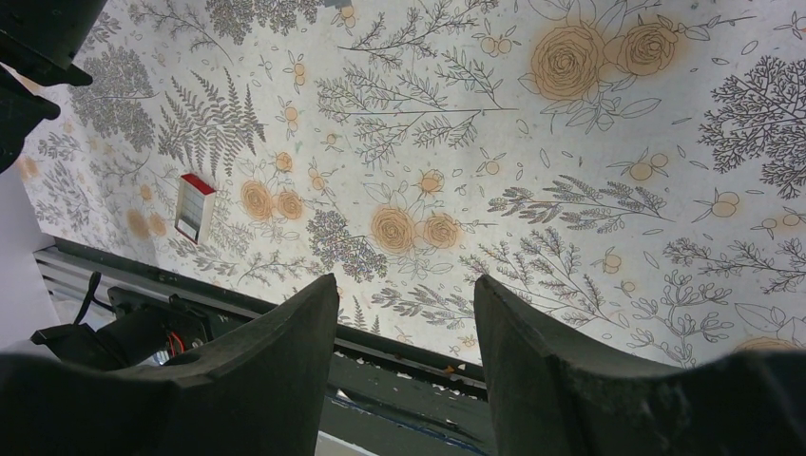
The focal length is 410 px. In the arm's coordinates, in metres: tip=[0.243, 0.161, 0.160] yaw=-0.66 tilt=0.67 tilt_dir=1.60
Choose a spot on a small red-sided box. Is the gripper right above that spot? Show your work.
Small red-sided box: pixel (197, 194)
Spot straight below the gripper: (510, 183)
Offset right in the image ≈ -0.309 m
Offset up in the image ≈ -0.042 m
Image right, in the arm's axes = (cos(yaw), sin(yaw)) = (cos(-0.66), sin(-0.66)) = (0.790, -0.613)
Image up, in the arm's axes = (-sin(yaw), cos(yaw)) = (0.613, 0.790)
Move = offset right × image right + offset up × image up = -0.309 × (0.790, -0.613) + (-0.042) × (0.613, 0.790) = (-0.270, 0.156) m
New position = tip + move = (0.243, 0.161) + (-0.270, 0.156) = (-0.027, 0.317) m
Length of the move = √((-0.270)² + 0.156²) = 0.312 m
Lined up (within 0.02 m)? 0.312 ≥ 0.02, so no
